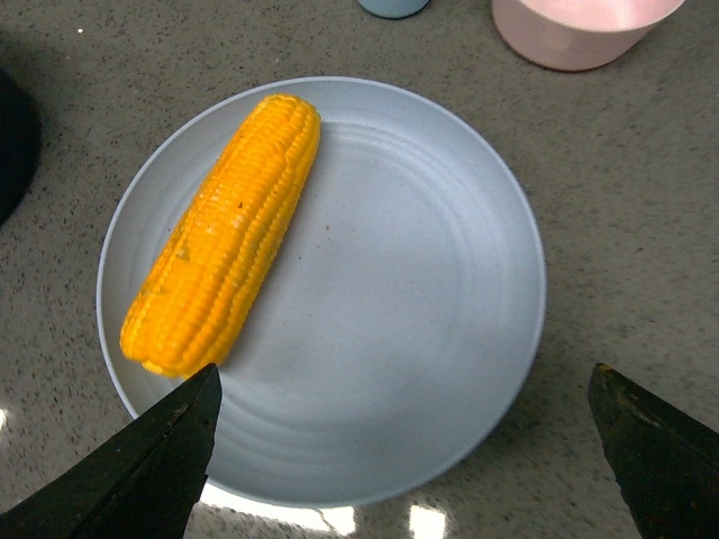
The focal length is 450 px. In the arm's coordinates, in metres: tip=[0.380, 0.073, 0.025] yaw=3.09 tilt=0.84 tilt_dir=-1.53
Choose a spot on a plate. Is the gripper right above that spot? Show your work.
Plate: at (383, 353)
Where the gripper would land: (397, 400)
Error right in the image ≈ -0.007 m
Error up in the image ≈ 0.024 m
Image right, in the arm's axes = (cos(yaw), sin(yaw)) = (cos(3.09), sin(3.09)) = (-0.999, 0.052)
Image up, in the arm's axes = (-sin(yaw), cos(yaw)) = (-0.052, -0.999)
Move = error right · image right + error up · image up = -0.007 · (-0.999, 0.052) + 0.024 · (-0.052, -0.999) = (0.006, -0.024) m
New position = tip + move = (0.380, 0.073) + (0.006, -0.024) = (0.386, 0.049) m
Length of the move = √(0.006² + (-0.024)²) = 0.025 m
Lined up (within 0.02 m)? 0.025 ≥ 0.02, so no
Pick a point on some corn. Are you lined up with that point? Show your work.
Corn: at (188, 311)
Where the gripper would land: (397, 400)
Error right in the image ≈ -0.092 m
Error up in the image ≈ 0.034 m
Image right, in the arm's axes = (cos(yaw), sin(yaw)) = (cos(3.09), sin(3.09)) = (-0.999, 0.052)
Image up, in the arm's axes = (-sin(yaw), cos(yaw)) = (-0.052, -0.999)
Move = error right · image right + error up · image up = -0.092 · (-0.999, 0.052) + 0.034 · (-0.052, -0.999) = (0.090, -0.039) m
New position = tip + move = (0.380, 0.073) + (0.090, -0.039) = (0.470, 0.034) m
Length of the move = √(0.090² + (-0.039)²) = 0.098 m
Lined up (within 0.02 m)? 0.098 ≥ 0.02, so no
